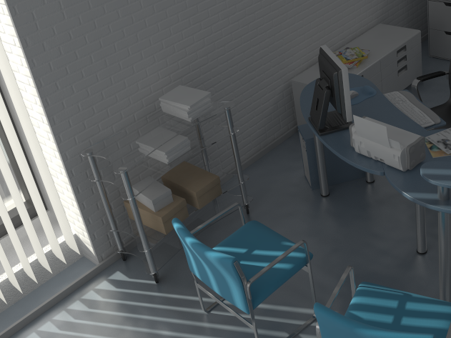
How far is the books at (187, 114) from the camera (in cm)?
394.2
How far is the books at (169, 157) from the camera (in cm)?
389.8
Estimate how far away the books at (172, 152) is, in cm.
389.1
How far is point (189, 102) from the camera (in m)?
3.91
